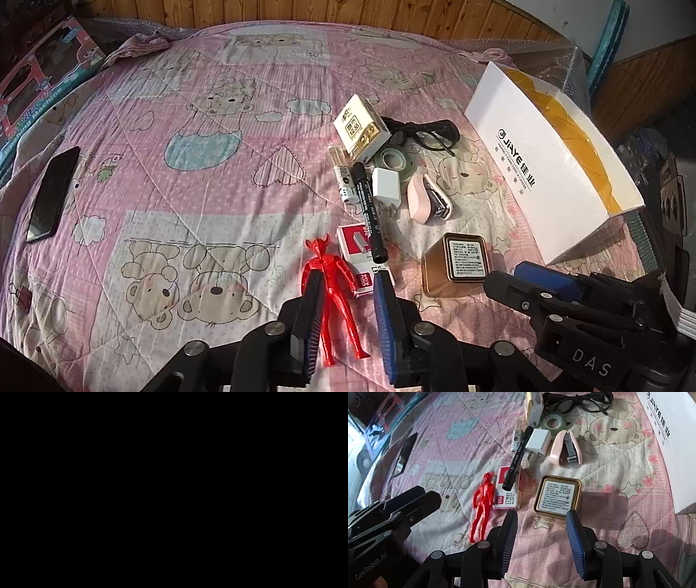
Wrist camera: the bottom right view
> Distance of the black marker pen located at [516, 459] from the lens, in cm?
24.1 cm
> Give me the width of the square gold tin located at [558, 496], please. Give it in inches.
1.9 in
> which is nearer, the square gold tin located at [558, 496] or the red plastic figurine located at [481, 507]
the square gold tin
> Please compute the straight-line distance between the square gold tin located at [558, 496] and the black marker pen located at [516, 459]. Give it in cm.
10.0 cm
